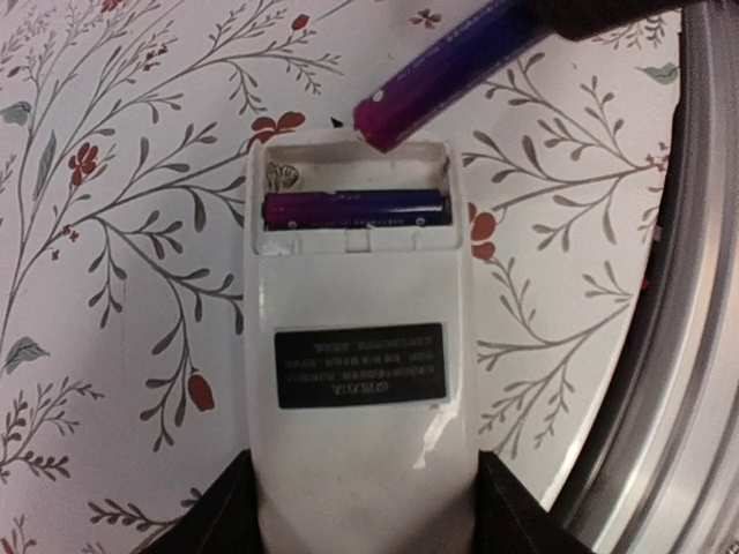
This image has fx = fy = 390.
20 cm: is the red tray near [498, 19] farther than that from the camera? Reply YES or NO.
No red tray in view, so I can't say.
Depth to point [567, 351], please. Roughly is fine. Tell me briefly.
Looks like 10 cm.
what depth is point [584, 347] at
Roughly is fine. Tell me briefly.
Maybe 10 cm.
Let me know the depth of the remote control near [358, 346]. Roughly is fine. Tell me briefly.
Maybe 8 cm.
